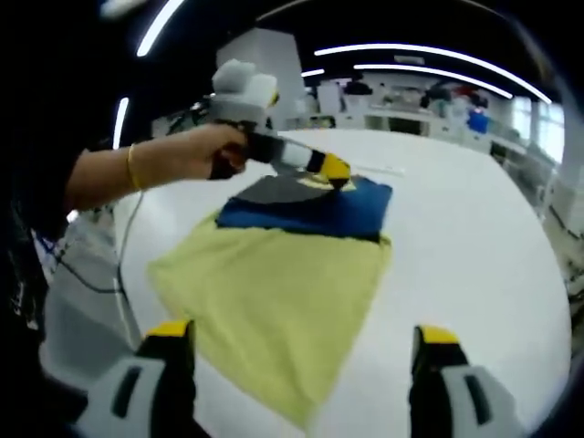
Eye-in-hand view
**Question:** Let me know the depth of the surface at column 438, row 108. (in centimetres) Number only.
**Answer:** 338.3

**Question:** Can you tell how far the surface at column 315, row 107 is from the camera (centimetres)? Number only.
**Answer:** 230.8

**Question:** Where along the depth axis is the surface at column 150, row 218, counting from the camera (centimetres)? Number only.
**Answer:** 49.5

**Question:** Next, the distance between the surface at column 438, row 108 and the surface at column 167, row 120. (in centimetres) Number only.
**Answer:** 775.5

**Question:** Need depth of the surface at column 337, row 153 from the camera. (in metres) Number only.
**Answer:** 0.595

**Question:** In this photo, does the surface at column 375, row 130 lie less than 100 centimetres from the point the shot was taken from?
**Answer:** No

